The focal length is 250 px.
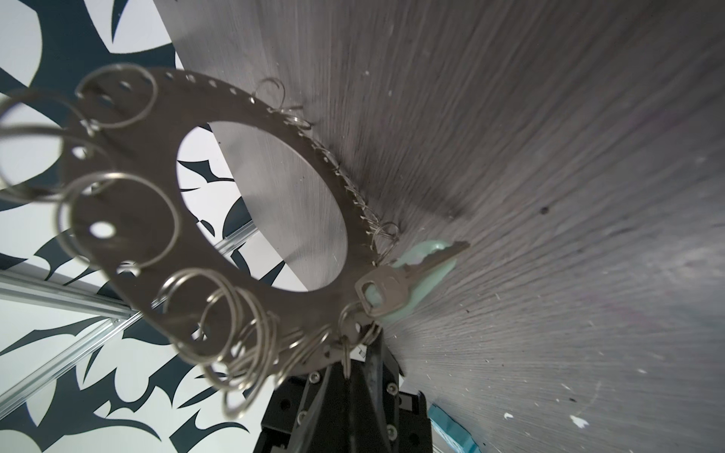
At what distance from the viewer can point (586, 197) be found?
75 millimetres

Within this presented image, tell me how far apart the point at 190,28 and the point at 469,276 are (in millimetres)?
321

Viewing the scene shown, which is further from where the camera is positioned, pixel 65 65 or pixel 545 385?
pixel 65 65

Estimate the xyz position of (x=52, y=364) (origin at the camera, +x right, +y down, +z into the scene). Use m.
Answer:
(-0.746, 0.322, 0.642)

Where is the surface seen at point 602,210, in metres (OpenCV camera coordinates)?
(0.074, -0.005, 0.074)

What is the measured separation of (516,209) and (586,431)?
0.133 metres

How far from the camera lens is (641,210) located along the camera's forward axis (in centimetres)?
6.7

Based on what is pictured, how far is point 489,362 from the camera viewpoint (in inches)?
6.82

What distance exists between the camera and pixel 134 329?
0.711 m

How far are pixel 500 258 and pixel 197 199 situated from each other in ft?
2.170

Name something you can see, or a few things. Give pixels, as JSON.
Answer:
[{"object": "small silver metal key", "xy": [392, 286]}, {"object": "keyring", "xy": [165, 114]}]

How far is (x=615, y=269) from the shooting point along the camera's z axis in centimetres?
8.0

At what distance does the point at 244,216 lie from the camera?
78.8 centimetres

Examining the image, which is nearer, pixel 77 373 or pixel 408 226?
pixel 408 226

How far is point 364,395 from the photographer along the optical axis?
7.2 centimetres

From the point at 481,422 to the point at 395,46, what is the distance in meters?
0.313

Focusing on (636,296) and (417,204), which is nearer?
(636,296)

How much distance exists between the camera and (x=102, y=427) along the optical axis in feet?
2.046
